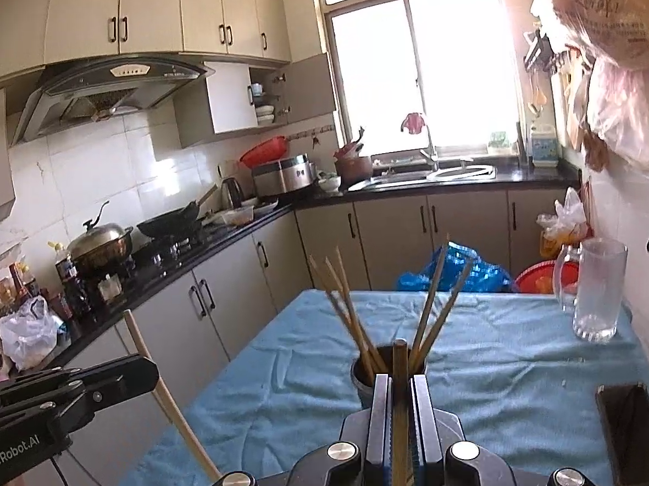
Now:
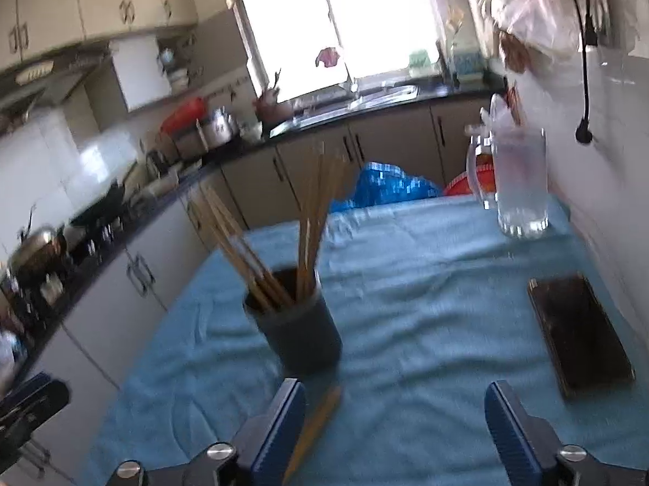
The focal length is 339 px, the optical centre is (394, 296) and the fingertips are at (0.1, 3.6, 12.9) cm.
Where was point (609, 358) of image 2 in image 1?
out of view
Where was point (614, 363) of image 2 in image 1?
out of view
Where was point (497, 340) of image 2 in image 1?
[565, 436]
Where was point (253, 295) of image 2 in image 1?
[362, 361]
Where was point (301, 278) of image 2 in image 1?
[413, 360]
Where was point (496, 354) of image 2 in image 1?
[564, 449]
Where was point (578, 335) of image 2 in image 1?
[632, 437]
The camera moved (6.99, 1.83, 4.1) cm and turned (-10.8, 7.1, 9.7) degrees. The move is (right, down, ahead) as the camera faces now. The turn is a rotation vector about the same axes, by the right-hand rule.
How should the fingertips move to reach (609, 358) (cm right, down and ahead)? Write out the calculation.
Match in image 1: out of view, so can't triangulate
Estimated depth: about 27.7 cm
Right of the camera: about 21.0 cm
Down from the camera: about 6.0 cm
Offset = (right, down, depth) - fingertips = (21.0, 6.0, 27.7) - (0.1, 3.6, 12.9) = (20.9, 2.4, 14.8) cm
If I closed now, would that point be between the fingertips? no
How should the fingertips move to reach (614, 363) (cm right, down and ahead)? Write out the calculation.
Match in image 1: out of view, so can't triangulate
Estimated depth: about 27.1 cm
Right of the camera: about 21.2 cm
Down from the camera: about 6.5 cm
Offset = (right, down, depth) - fingertips = (21.2, 6.5, 27.1) - (0.1, 3.6, 12.9) = (21.1, 2.9, 14.2) cm
If I closed now, would that point be between the fingertips? no
